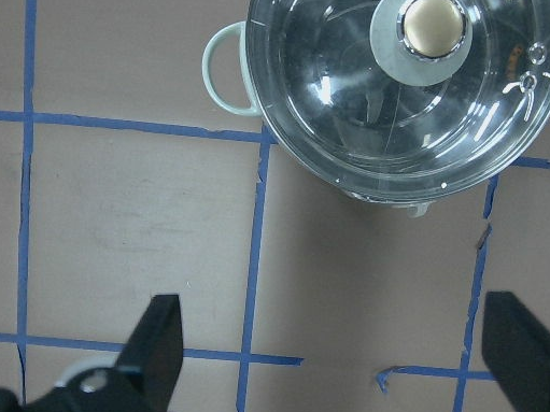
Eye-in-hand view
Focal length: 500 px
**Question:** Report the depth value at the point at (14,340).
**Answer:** It's about 55.4 centimetres away.

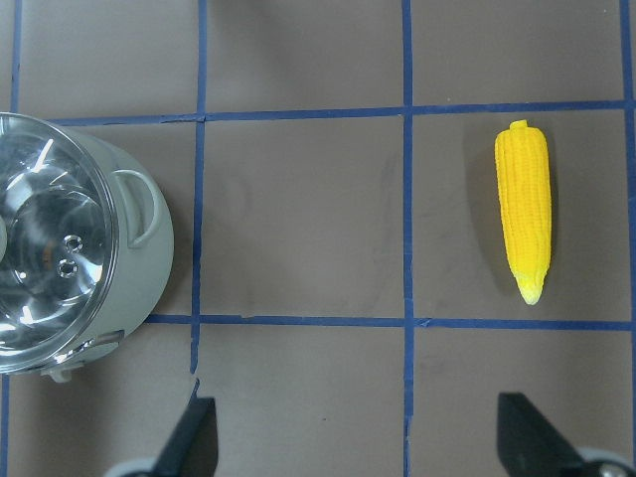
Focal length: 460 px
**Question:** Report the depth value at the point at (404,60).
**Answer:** It's about 51.8 centimetres away.

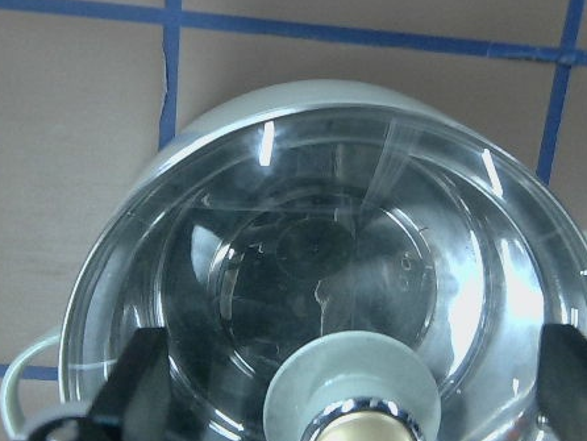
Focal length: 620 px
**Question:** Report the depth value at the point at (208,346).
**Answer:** It's about 36.2 centimetres away.

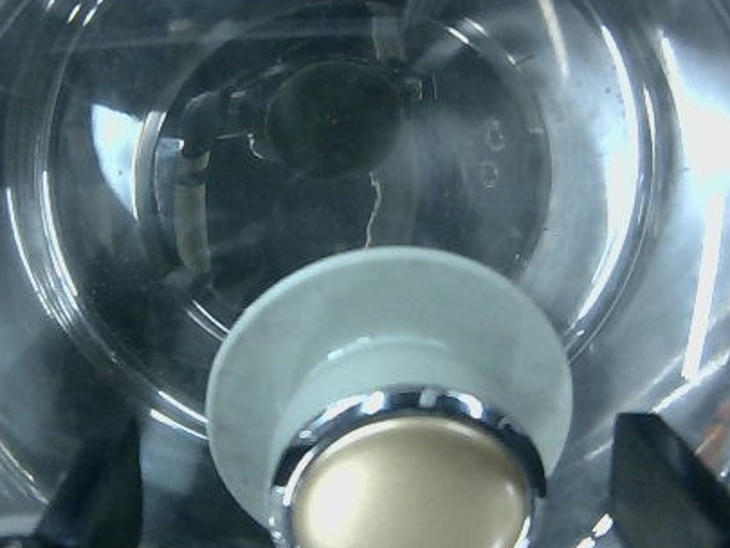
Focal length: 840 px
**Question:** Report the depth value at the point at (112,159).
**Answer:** It's about 25.5 centimetres away.

